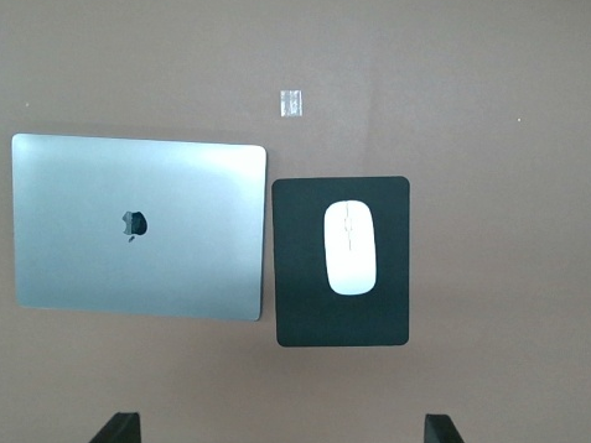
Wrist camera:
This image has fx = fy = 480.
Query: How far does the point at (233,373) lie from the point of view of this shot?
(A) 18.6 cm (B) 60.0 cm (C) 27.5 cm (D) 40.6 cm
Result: B
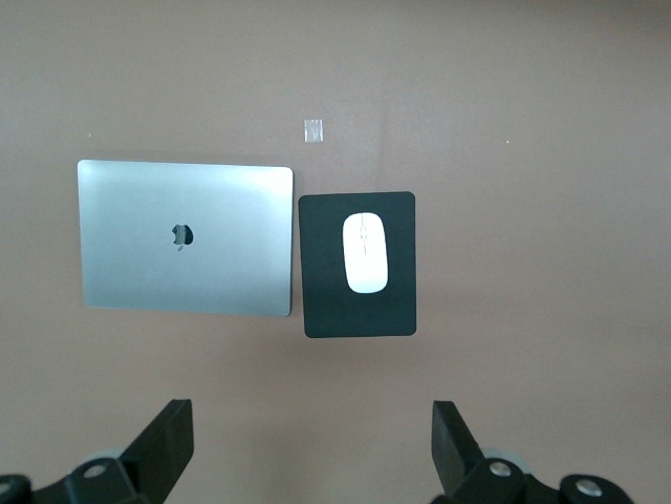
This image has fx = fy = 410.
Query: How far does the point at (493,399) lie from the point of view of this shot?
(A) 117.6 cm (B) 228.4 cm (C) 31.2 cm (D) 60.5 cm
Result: D
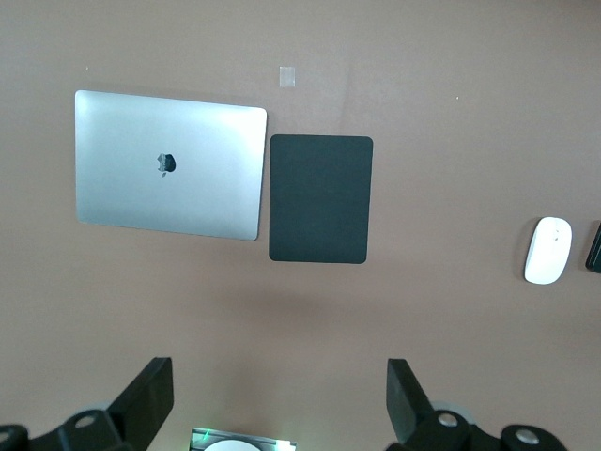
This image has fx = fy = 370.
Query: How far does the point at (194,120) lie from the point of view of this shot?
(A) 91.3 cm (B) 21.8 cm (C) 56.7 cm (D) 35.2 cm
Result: C
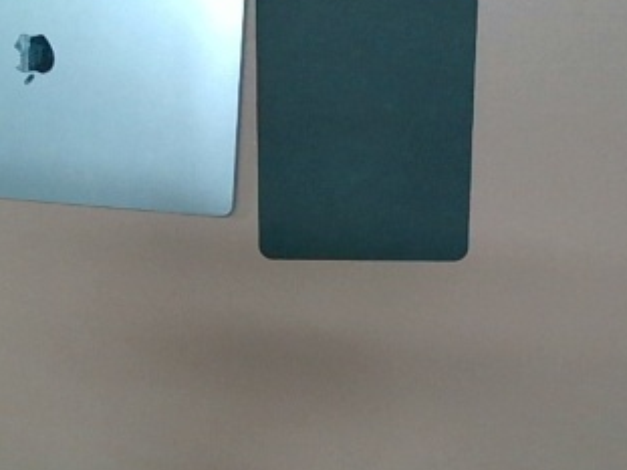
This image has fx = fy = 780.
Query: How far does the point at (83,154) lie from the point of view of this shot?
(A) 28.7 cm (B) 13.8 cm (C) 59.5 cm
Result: C
